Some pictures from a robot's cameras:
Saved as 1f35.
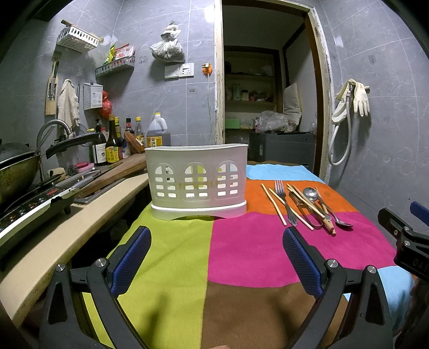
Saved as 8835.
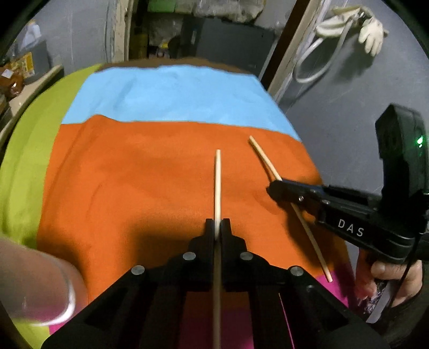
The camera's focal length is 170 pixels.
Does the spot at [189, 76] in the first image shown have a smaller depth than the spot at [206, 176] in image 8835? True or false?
False

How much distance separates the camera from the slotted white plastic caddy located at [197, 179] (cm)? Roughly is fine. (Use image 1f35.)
27 centimetres

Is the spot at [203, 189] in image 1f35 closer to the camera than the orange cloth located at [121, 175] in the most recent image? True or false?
False

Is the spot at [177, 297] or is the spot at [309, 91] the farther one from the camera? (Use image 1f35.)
The spot at [309, 91]

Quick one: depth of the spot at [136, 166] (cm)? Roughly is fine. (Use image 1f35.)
53 centimetres

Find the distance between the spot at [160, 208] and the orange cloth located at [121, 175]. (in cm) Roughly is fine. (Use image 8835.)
5 centimetres

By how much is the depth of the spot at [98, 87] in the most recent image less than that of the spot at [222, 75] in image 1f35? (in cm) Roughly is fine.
63 centimetres

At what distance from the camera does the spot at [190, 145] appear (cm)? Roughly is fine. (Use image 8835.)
17 centimetres

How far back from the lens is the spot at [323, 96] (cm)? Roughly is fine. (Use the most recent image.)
56 centimetres

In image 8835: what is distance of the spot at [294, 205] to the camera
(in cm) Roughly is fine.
16 centimetres

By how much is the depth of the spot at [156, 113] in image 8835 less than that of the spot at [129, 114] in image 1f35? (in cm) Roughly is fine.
68 centimetres

